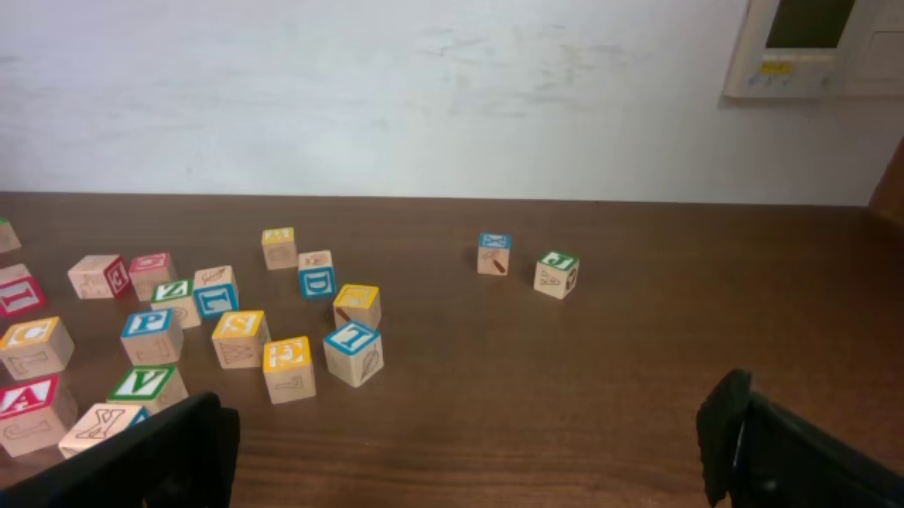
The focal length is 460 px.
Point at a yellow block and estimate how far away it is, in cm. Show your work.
Location: (287, 353)
Endpoints: (264, 359), (308, 350)
Apparent span = sqrt((308 - 264)^2 + (359 - 350)^2) = 45 px
True span: about 2.9 cm
Distance from the camera = focal length * true span / apparent span = 460 * 2.9 / 45 = 29.6 cm
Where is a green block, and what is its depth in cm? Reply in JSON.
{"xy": [143, 383], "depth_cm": 29.2}
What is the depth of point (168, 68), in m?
0.561
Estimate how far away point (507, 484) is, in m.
0.266
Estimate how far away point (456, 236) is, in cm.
53.6
